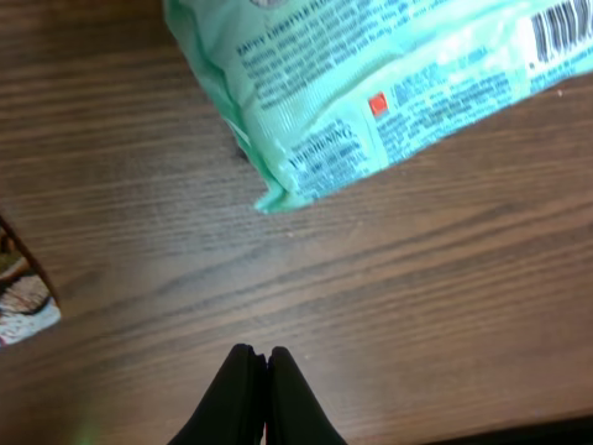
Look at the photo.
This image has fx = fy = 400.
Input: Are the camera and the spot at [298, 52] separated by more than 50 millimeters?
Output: Yes.
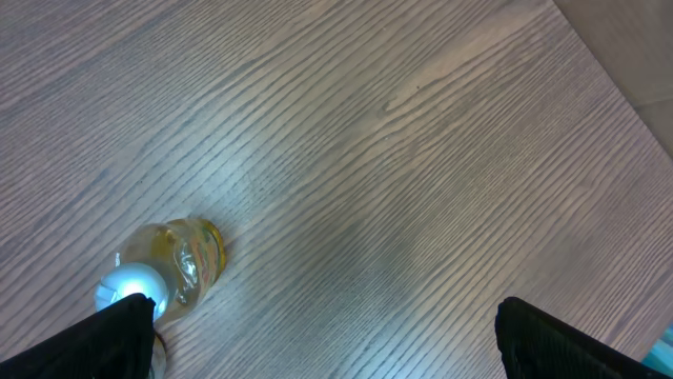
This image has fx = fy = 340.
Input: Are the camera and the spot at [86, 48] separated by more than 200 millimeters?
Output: Yes.
